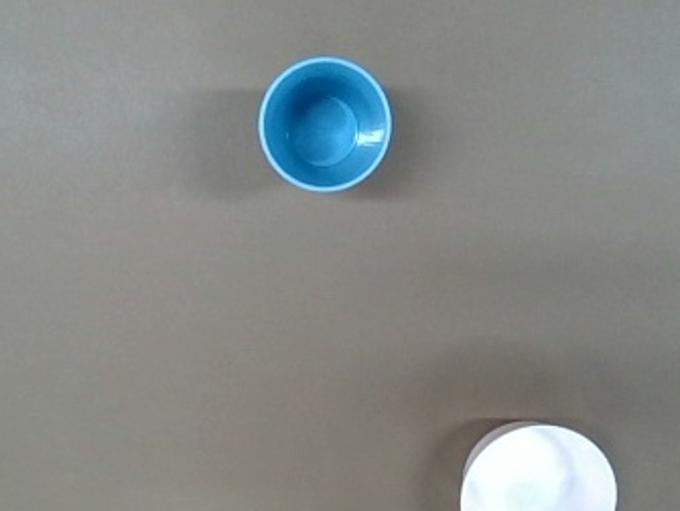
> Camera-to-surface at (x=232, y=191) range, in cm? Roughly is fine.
about 60cm
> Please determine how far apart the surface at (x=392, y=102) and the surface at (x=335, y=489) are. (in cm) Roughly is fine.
about 31cm
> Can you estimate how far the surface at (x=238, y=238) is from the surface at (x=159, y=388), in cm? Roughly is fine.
about 14cm
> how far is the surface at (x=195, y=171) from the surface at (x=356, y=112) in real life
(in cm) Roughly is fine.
about 13cm
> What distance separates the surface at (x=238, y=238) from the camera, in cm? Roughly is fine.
about 61cm
